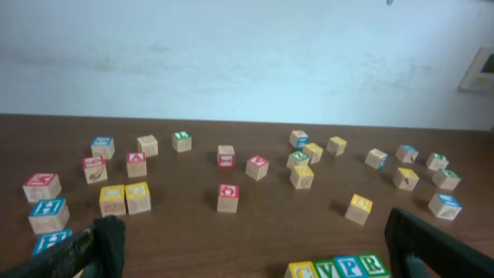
gripper has to go right for the yellow cube @ (x=137, y=196)? Reply YES or NO. NO
How far do I need to slide sideways to line up with the green-faced cube @ (x=181, y=137)? (Unit: inches) 5.4 in to the left
Along the approach direction, how far is the yellow cube @ (x=137, y=196) past the fingertips? (Unit: inches) around 8.3 in
What's the distance to the green-faced cube @ (x=181, y=137) from the camera position? (Unit: inches) around 20.2 in
